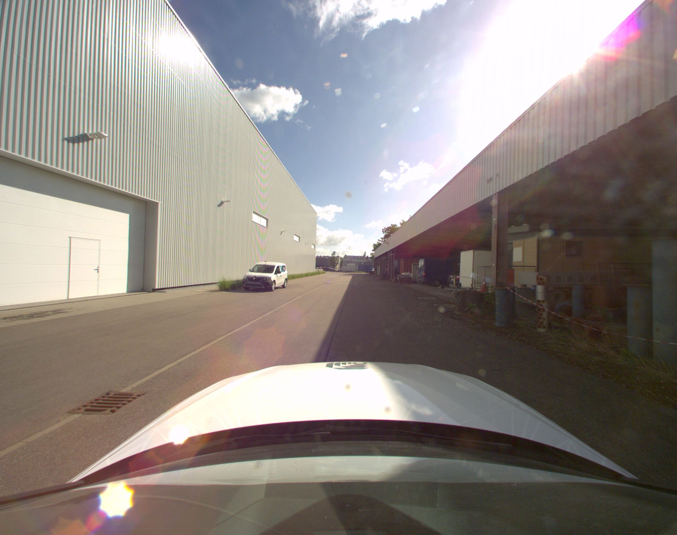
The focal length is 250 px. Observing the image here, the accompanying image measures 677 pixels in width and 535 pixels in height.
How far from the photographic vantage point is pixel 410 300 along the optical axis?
11.8 metres

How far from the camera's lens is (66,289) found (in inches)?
364

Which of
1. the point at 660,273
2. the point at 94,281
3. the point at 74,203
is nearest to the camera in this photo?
the point at 660,273

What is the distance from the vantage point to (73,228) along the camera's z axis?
9.41 metres

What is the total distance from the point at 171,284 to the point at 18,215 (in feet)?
20.8

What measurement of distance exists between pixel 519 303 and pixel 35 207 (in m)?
15.8

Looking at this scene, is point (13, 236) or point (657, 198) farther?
point (657, 198)

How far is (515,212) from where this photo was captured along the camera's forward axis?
15461mm

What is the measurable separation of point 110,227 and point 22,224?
2.90 m

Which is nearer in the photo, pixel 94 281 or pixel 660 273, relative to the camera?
pixel 660 273

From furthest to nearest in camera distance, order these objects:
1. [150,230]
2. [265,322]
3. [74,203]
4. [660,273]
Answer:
[150,230] → [74,203] → [265,322] → [660,273]

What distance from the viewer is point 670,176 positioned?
933cm

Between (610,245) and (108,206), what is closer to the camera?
(610,245)

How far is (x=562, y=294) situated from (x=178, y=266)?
16.7m

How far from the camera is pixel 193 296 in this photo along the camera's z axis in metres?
11.8

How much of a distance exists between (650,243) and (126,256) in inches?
655

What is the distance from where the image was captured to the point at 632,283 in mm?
4512

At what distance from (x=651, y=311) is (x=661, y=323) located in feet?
0.63

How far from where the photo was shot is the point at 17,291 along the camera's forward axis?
7.89 m

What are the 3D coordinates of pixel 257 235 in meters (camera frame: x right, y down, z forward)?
(-8.53, -2.98, 25.24)

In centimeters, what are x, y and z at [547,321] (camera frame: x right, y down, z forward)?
(474, 128, 588)

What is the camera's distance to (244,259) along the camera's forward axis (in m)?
22.4

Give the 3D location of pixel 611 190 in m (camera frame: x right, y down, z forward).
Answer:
(11.81, -3.27, 11.15)
